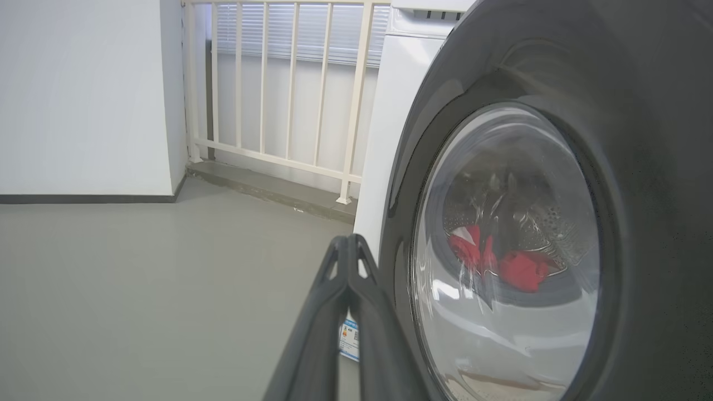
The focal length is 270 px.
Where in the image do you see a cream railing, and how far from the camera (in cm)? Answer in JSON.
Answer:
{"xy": [278, 83], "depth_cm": 128.3}

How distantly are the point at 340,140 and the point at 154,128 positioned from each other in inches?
32.08

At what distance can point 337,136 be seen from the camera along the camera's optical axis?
4.178ft

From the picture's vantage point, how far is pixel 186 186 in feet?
4.853

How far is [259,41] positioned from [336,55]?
393 mm

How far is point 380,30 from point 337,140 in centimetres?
48.5

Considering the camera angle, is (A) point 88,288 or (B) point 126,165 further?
(B) point 126,165

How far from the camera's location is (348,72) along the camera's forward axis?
3.813ft

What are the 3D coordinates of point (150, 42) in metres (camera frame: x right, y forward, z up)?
(-0.826, 1.066, 0.618)

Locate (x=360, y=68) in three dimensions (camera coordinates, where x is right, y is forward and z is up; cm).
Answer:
(2.1, 108.1, 50.4)

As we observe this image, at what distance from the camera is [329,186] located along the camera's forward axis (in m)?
1.439

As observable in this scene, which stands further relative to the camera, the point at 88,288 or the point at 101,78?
the point at 101,78

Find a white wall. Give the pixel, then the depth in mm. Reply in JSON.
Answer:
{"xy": [84, 95], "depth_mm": 1049}

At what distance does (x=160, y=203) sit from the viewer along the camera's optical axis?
1239 mm

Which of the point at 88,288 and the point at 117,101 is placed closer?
the point at 88,288

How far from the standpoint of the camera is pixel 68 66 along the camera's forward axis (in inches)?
39.33

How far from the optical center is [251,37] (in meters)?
1.261

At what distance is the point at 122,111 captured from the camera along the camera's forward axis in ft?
3.648

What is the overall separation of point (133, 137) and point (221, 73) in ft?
1.694
